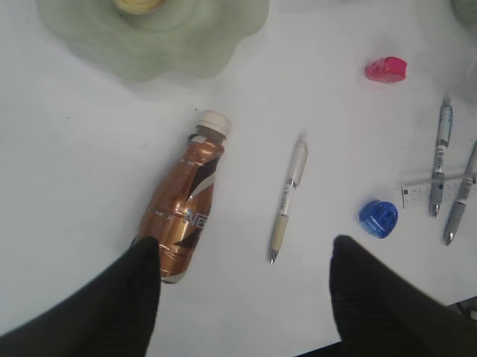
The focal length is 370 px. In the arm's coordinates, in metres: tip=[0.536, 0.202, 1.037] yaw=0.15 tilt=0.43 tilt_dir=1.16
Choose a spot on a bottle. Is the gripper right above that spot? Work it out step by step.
Bottle: pixel (176, 216)
Spot straight below the gripper: (185, 200)
Gap right in the picture ≈ -0.008 m
Gap up in the picture ≈ -0.014 m
Picture right, in the arm's axes = (cos(yaw), sin(yaw)) = (cos(0.15), sin(0.15)) = (0.989, 0.149)
Picture up, in the arm's axes = (-sin(yaw), cos(yaw)) = (-0.149, 0.989)
Move = gap right · picture right + gap up · picture up = -0.008 · (0.989, 0.149) + (-0.014) · (-0.149, 0.989) = (-0.006, -0.015) m
Target = tip + move = (0.536, 0.202) + (-0.006, -0.015) = (0.530, 0.187) m
Length of the move = √((-0.006)² + (-0.015)²) = 0.016 m
Lined up (within 0.02 m)? 0.016 < 0.02, so yes
